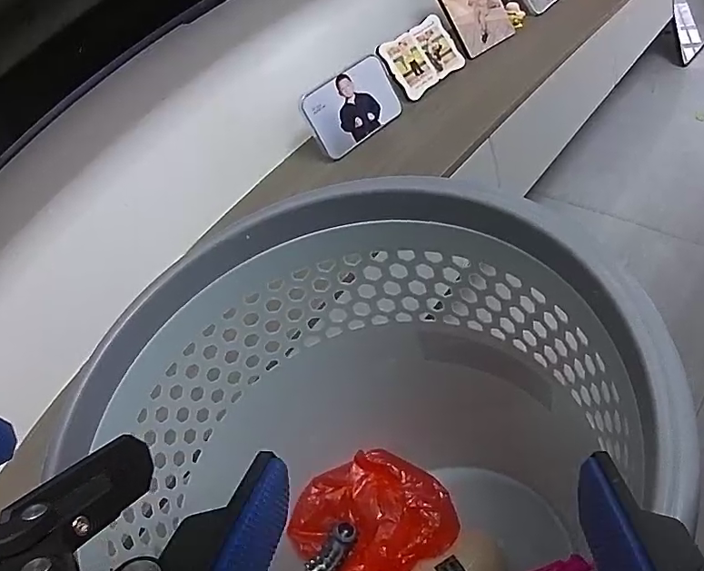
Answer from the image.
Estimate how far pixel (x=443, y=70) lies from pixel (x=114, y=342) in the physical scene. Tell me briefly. About 89.2 cm.
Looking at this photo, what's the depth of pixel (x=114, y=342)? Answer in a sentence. It's about 25.2 cm away.
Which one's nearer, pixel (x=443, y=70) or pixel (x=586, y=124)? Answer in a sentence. I'd say pixel (x=443, y=70).
